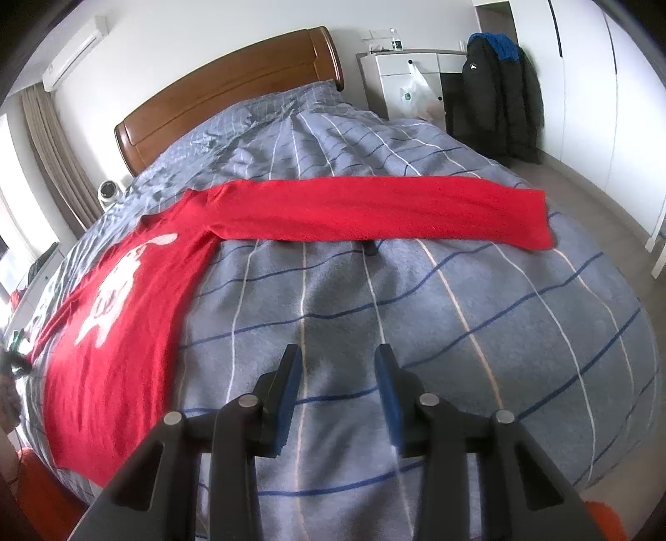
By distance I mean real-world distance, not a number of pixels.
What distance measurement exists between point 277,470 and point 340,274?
0.127 meters

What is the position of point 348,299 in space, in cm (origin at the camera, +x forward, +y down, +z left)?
(16.2, 0.9, -0.7)

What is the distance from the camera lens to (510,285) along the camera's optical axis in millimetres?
121

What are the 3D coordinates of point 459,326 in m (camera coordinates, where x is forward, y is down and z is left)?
(0.120, 0.021, -0.063)

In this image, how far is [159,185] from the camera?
0.692 meters

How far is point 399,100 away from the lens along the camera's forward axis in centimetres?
116.9

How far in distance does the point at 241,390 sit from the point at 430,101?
63.69 inches

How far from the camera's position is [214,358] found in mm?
149

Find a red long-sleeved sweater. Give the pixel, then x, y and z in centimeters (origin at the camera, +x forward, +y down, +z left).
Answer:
(125,316), at (19.8, 3.2, 22.0)

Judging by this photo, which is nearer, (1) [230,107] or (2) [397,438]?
(2) [397,438]

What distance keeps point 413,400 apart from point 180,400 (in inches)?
5.79

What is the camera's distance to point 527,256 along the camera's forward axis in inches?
5.11

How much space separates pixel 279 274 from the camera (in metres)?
0.188

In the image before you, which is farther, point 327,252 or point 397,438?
point 327,252

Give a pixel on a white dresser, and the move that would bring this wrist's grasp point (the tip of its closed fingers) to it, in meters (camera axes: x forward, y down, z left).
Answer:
(404, 78), offset (0.944, -1.211, -0.380)

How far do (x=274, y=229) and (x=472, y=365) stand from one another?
0.198m

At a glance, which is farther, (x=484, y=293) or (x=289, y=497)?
(x=484, y=293)

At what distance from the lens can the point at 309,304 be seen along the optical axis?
0.162 m

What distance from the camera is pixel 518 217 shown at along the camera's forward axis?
151 millimetres
